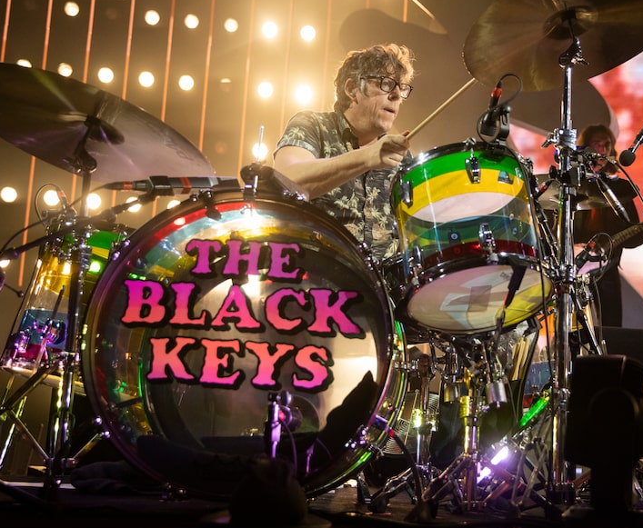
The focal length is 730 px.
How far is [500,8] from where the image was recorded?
2.59 metres

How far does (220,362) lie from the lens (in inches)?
91.7

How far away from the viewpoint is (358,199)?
295cm

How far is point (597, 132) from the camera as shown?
4.48 meters

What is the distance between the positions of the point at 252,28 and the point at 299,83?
48cm

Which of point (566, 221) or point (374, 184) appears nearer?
point (566, 221)

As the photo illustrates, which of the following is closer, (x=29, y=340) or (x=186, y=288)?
(x=186, y=288)

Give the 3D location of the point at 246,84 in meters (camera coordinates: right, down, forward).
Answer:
(-0.49, -1.17, 4.76)

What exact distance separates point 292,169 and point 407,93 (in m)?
0.77

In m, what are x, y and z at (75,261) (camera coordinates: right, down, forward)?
(-0.90, -0.01, 2.69)

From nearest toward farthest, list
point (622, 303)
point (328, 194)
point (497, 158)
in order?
point (497, 158)
point (328, 194)
point (622, 303)

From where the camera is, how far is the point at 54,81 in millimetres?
2454

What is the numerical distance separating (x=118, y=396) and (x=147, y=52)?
9.95ft

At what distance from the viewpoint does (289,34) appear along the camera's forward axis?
190 inches

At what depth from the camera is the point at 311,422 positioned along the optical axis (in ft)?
7.64

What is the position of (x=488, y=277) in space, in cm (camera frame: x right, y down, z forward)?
(52, 4, 229)

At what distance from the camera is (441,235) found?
2282mm

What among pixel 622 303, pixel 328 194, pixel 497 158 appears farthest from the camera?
pixel 622 303

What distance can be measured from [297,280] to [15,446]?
255 centimetres

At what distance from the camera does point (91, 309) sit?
2.35 metres

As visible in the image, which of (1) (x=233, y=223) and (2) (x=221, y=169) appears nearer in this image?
(1) (x=233, y=223)

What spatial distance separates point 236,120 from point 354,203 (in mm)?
2040

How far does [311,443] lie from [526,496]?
2.29 ft
